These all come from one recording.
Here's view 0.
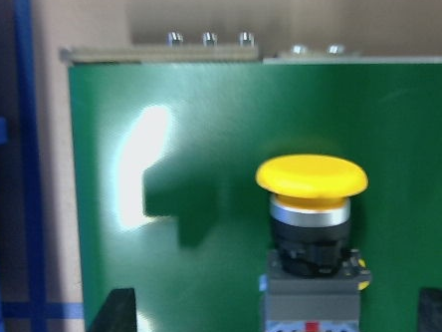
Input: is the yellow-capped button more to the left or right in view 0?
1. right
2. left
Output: 1.
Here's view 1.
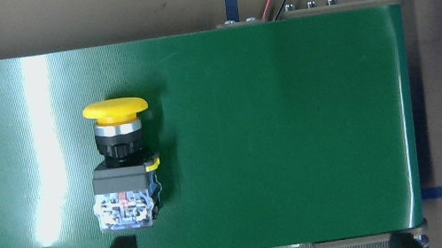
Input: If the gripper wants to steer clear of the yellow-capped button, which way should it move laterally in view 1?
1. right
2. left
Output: 1.
